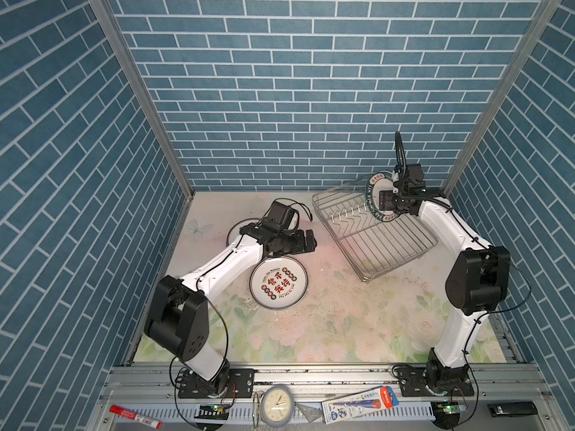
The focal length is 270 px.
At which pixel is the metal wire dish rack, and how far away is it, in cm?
(373, 245), 103.2 cm
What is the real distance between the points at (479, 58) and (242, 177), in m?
0.971
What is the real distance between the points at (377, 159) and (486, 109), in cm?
40.9
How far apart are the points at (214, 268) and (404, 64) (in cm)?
82.6
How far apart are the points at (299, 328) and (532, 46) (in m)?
1.097
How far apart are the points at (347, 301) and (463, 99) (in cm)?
81.2
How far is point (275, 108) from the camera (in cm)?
96.0
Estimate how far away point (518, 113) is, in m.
0.846
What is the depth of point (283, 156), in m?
1.124
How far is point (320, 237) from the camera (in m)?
1.077
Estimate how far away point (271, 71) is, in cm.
86.2
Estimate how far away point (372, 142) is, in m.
1.064
